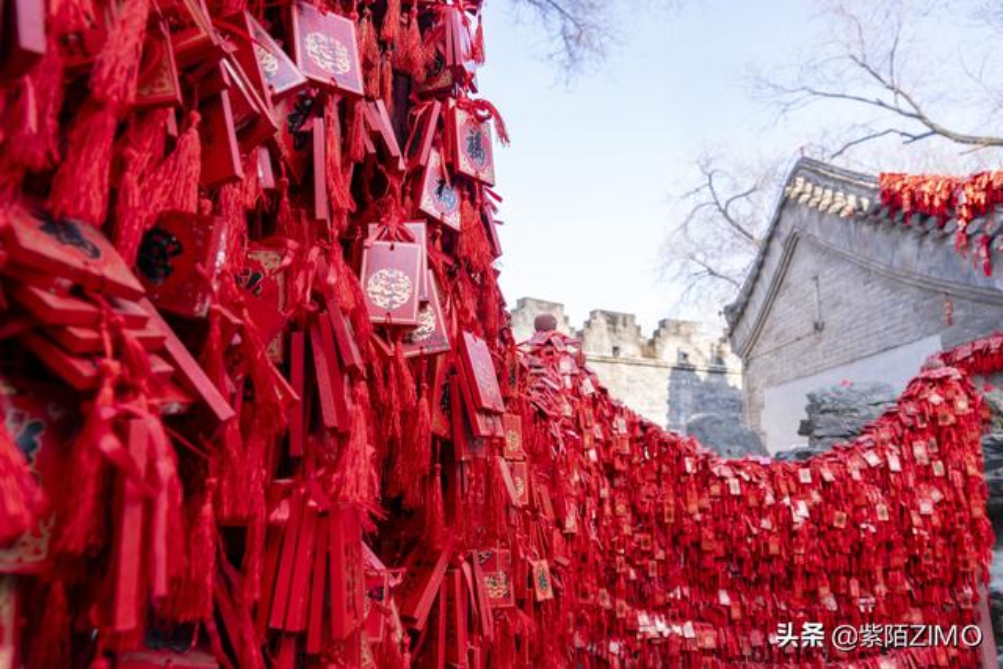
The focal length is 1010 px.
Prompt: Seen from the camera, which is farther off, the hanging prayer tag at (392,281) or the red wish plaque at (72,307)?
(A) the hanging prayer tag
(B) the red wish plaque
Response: A

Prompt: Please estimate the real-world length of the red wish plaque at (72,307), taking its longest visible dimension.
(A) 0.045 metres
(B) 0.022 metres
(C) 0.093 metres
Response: C

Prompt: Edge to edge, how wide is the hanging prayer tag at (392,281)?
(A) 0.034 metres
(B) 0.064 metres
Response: B

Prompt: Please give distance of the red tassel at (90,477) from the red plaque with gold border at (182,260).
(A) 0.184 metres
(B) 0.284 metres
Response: A

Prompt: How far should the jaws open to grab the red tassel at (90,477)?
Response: 0.022 metres

